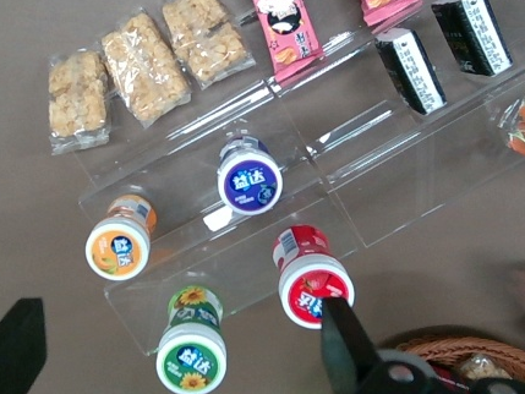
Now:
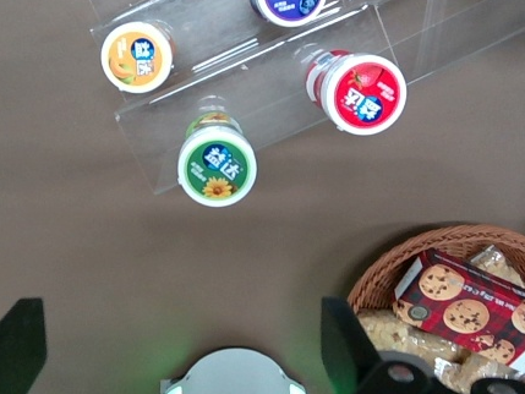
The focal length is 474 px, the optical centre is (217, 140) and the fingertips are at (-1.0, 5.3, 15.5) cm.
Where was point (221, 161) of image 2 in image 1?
[193, 359]
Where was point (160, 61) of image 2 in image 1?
[139, 253]
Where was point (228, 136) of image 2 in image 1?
[198, 338]
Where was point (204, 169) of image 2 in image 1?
[179, 367]
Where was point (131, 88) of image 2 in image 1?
[114, 277]
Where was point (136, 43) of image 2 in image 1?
[115, 240]
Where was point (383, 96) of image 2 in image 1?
[333, 295]
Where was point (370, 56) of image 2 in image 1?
[319, 260]
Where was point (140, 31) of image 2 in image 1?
[118, 229]
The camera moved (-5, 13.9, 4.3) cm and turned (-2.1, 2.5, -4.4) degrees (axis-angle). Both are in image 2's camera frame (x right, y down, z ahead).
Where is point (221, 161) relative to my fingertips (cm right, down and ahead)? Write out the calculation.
Match in image 1: (193, 359)
Lens distortion: small
With the camera's turn undone = (193, 359) rotated by (2.1, -2.5, 4.4) degrees = (157, 336)
Shift in y = 336 - 161 = 175 px
Pixels from centre = 336 - 140 = 196 px
Depth = (focal length * move down - pixels from centre * move ahead) / shift = (474 * 13.9 - 196 * 4.3) / 175 = (6588.6 - 842.8) / 175 = 5745.8 / 175 = 32.8 cm
Right of the camera = (x - centre x) * depth / focal length = (221 - 217) * 32.8 / 474 = 0.3 cm
Down from the camera = (y - centre y) * depth / focal length = (161 - 140) * 32.8 / 474 = 1.5 cm
From the fingertips = (right, down, depth) - fingertips = (0.3, 1.5, 32.8) - (-1.0, 5.3, 15.5) = (1.3, -3.8, 17.3) cm
Between the fingers? no
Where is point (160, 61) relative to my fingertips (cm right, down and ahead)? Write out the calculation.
Match in image 1: (139, 253)
Lens distortion: small
With the camera's turn undone = (139, 253) rotated by (2.1, -2.5, 4.4) degrees = (110, 229)
Shift in y = 229 - 61 = 168 px
Pixels from centre = 229 - 140 = 89 px
Depth = (focal length * move down - pixels from centre * move ahead) / shift = (474 * 13.9 - 89 * 4.3) / 168 = (6588.6 - 382.7) / 168 = 6205.9 / 168 = 36.9 cm
Right of the camera = (x - centre x) * depth / focal length = (160 - 217) * 36.9 / 474 = -4.4 cm
Down from the camera = (y - centre y) * depth / focal length = (61 - 140) * 36.9 / 474 = -6.1 cm
From the fingertips = (right, down, depth) - fingertips = (-4.4, -6.1, 36.9) - (-1.0, 5.3, 15.5) = (-3.4, -11.4, 21.4) cm
Between the fingers? no
